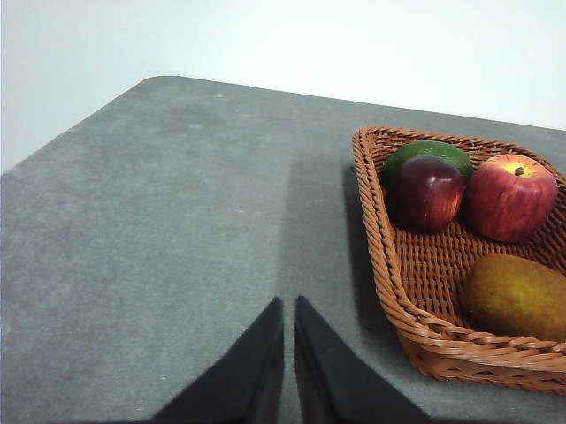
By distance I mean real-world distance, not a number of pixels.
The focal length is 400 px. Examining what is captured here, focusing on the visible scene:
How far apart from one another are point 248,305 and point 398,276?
104mm

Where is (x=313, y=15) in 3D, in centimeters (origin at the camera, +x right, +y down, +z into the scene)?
(3.7, -30.8, 62.9)

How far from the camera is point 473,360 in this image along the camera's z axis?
19.7cm

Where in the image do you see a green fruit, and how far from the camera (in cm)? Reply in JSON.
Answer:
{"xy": [431, 153], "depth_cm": 38.5}

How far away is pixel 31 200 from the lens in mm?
345

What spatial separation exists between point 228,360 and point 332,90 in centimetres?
65.8

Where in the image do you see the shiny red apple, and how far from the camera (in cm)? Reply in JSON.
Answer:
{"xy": [512, 197], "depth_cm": 32.9}

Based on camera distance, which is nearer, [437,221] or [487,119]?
[437,221]

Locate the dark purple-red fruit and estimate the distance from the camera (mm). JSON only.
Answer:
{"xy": [426, 193], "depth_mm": 338}

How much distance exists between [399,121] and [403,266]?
384mm

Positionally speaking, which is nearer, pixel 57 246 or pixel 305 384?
pixel 305 384

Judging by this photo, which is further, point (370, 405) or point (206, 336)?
point (206, 336)

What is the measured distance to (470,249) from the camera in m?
0.351

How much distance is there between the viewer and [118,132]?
48.0cm

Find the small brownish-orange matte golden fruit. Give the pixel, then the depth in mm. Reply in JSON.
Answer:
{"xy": [515, 296], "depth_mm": 247}

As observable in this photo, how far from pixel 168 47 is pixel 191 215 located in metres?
0.427

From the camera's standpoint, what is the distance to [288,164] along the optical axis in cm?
46.2

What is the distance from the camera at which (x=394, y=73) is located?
0.671 meters

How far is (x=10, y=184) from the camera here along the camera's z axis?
0.362 m

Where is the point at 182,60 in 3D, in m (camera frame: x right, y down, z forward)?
(-0.179, -0.254, 0.673)

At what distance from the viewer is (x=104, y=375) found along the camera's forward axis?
0.219m
